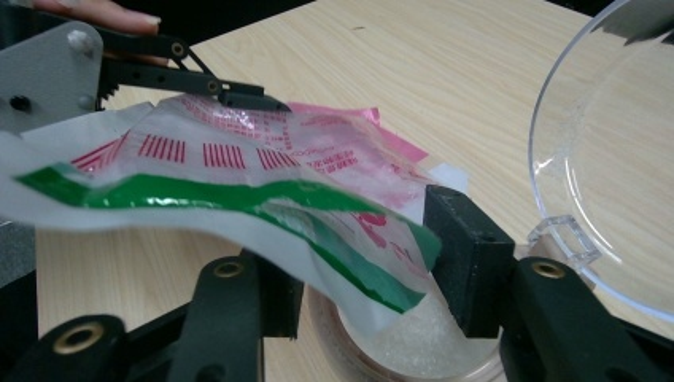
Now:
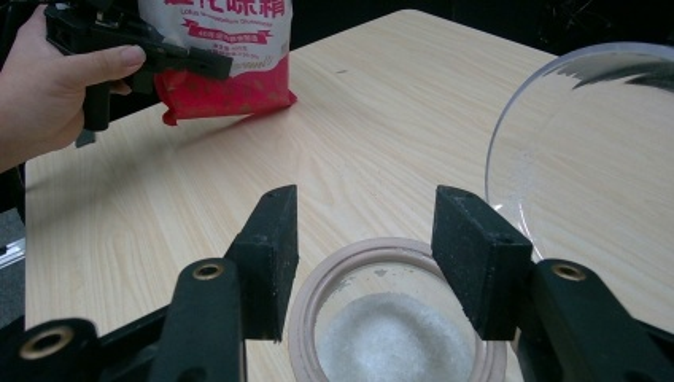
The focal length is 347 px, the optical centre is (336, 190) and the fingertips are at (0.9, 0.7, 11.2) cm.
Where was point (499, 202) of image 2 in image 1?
[545, 159]
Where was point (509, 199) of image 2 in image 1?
[555, 156]
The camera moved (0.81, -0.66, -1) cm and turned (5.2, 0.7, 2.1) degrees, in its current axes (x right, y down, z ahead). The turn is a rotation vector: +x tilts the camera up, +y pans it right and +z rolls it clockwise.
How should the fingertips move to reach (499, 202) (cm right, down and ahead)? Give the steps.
In image 1: (545, 159)
Lens distortion: small
Corrected for the turn = (545, 159) rotated by (-5.2, -0.7, -2.1) degrees = (538, 183)
Parallax in x = 538 - 499 = 39 px
Pixels from centre = 538 - 336 = 202 px
Depth = (focal length × move right - pixels from centre × move ahead) / parallax = (347 × 0.81 - 202 × (-1)) / 39 = (281.07 - (-202)) / 39 = 483.07 / 39 = 12.4 cm
Right of the camera = (x - centre x) × depth / focal length = (499 - 336) × 12.4 / 347 = 5.8 cm
Down from the camera = (y - centre y) × depth / focal length = (202 - 190) × 12.4 / 347 = 0.4 cm
Offset = (right, down, depth) - fingertips = (5.8, 0.4, 12.4) - (0.9, 0.7, 11.2) = (4.9, -0.3, 1.2) cm
Would the fingertips close on that exact spot? no
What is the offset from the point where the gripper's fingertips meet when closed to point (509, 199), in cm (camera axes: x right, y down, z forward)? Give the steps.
In image 1: (555, 156)
Lens distortion: small
Corrected for the turn = (555, 156) rotated by (-5.2, -0.7, -2.1) degrees = (547, 180)
Parallax in x = 547 - 509 = 38 px
Pixels from centre = 547 - 336 = 211 px
Depth = (focal length × move right - pixels from centre × move ahead) / parallax = (347 × 0.81 - 211 × (-1)) / 38 = (281.07 - (-211)) / 38 = 492.07 / 38 = 12.9 cm
Right of the camera = (x - centre x) × depth / focal length = (509 - 336) × 12.9 / 347 = 6.4 cm
Down from the camera = (y - centre y) × depth / focal length = (199 - 190) × 12.9 / 347 = 0.3 cm
Offset = (right, down, depth) - fingertips = (6.4, 0.3, 12.9) - (0.9, 0.7, 11.2) = (5.5, -0.4, 1.7) cm
Would the fingertips close on that exact spot? no
